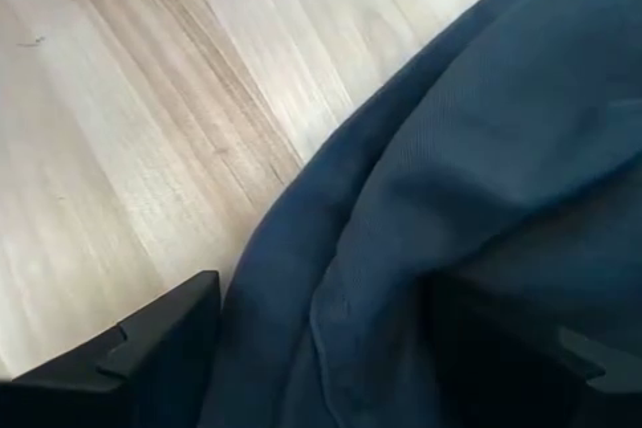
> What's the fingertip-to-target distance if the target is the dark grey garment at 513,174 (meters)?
0.051
